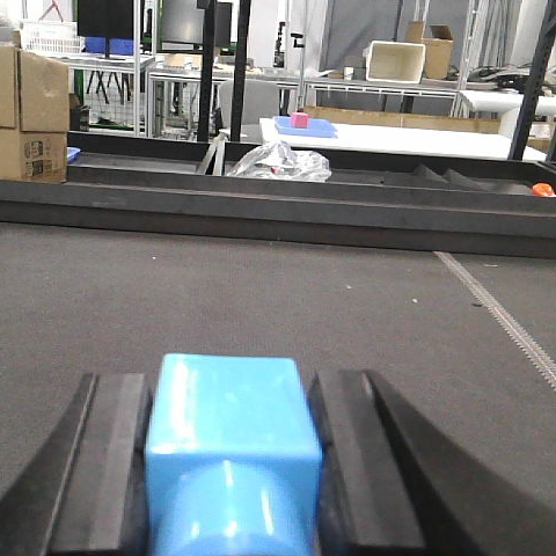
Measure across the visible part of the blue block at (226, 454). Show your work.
True size ≈ 2.7 cm
Edges: (146, 454), (321, 454)
Size in the image = 321 - 146 = 175 px
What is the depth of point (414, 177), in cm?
188.8
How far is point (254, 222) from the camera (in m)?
0.992
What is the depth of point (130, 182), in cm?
124.9
